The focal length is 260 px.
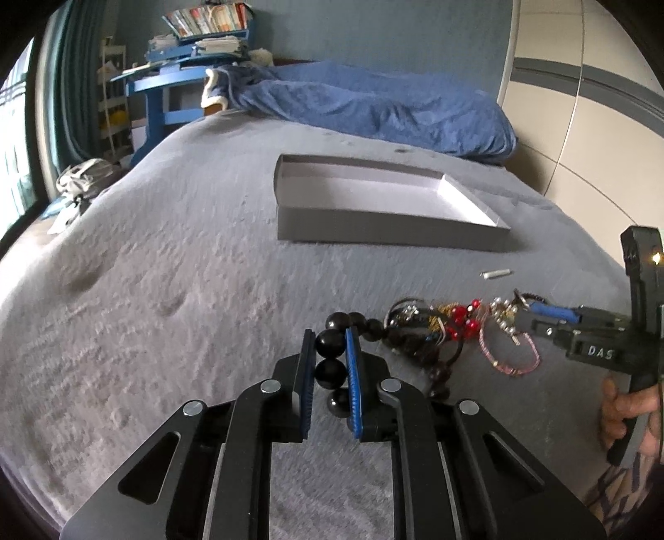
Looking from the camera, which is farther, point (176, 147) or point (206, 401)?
point (176, 147)

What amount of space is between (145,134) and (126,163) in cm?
24.2

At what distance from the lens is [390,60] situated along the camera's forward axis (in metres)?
1.27

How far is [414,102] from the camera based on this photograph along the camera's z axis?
0.91 metres

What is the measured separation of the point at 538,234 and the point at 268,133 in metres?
0.73

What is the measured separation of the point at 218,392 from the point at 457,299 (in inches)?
7.89

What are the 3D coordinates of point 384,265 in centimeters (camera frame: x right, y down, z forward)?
(4.7, -0.8, 23.1)

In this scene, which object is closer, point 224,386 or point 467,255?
point 224,386

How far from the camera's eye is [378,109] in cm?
86.4

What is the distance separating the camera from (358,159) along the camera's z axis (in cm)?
37.5

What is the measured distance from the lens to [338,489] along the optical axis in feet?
0.30

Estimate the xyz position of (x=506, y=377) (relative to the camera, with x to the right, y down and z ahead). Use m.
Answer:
(0.129, 0.076, 0.146)

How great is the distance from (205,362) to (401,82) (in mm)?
1341

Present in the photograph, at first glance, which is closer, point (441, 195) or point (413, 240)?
point (413, 240)

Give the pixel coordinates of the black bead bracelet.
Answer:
(330,371)

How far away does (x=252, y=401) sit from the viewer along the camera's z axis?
0.233ft

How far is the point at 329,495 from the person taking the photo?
88 millimetres

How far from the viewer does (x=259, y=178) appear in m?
0.35

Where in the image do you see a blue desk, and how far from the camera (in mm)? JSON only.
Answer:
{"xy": [155, 109], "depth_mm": 1189}
